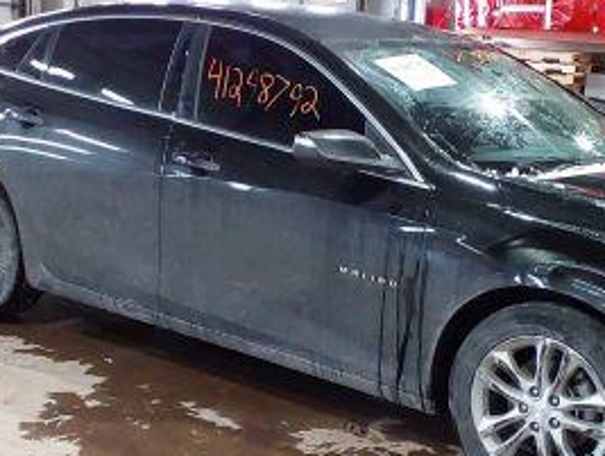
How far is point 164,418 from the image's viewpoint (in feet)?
12.2

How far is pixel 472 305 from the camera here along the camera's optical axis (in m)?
3.16

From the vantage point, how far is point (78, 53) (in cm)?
436

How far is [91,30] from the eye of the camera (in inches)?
172

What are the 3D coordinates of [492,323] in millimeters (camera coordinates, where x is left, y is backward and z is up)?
(-552, -3105, -276)

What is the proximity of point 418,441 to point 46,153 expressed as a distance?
1815 mm

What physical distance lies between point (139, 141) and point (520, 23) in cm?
1121

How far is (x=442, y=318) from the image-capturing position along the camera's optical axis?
10.5ft

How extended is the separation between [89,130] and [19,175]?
1.39 ft

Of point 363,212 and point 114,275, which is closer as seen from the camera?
point 363,212

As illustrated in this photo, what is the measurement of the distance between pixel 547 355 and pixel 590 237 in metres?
0.35

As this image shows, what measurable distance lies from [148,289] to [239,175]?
620 millimetres

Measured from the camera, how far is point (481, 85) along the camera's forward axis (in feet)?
12.6

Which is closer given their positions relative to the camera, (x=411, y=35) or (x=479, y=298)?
(x=479, y=298)

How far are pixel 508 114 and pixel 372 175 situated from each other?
663 mm

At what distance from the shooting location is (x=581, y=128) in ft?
13.0

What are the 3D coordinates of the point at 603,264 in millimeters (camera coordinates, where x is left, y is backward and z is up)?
(-822, -2902, -98)

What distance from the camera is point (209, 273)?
379 cm

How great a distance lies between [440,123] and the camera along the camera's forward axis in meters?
3.46

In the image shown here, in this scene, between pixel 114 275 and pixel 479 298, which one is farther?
pixel 114 275

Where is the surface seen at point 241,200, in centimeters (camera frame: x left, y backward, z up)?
(20, -367, 9)
